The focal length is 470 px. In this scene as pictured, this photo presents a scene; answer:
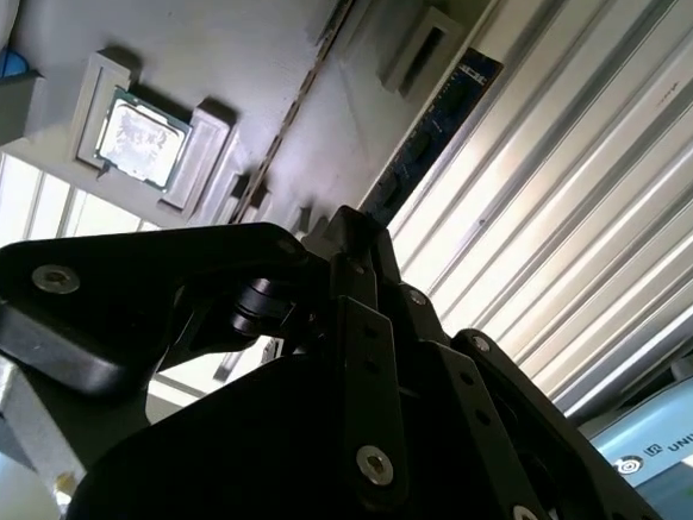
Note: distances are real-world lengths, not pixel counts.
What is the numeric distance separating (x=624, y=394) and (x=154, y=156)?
0.322 m

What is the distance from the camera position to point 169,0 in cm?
19.3

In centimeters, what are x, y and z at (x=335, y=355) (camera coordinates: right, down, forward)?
(-0.2, 1.7, 8.2)

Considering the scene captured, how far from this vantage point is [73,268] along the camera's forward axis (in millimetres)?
75

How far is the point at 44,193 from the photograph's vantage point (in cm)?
24.6

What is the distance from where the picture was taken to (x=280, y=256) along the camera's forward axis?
0.104m

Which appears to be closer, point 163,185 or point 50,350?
point 50,350

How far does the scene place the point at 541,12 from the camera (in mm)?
201

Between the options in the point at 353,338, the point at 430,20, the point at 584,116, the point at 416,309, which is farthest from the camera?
the point at 584,116

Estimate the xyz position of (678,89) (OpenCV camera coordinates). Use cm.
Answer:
(15.2, -7.8, 21.7)

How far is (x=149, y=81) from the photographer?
21.0 centimetres

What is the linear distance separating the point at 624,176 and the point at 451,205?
86 millimetres

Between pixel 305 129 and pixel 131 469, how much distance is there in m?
0.186

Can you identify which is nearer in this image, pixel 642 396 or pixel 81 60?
pixel 81 60

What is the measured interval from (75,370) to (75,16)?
0.634 feet

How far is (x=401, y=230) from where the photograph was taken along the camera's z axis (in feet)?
0.836

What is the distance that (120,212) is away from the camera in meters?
0.250

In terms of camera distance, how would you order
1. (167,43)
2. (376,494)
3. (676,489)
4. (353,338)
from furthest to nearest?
(676,489) → (167,43) → (353,338) → (376,494)

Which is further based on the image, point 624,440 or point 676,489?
point 676,489

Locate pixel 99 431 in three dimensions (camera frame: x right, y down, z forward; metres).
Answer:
(-0.035, 0.024, 0.065)

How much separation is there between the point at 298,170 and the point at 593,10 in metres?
0.147

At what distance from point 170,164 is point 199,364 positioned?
14.6 centimetres

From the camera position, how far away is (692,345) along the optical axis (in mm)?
292
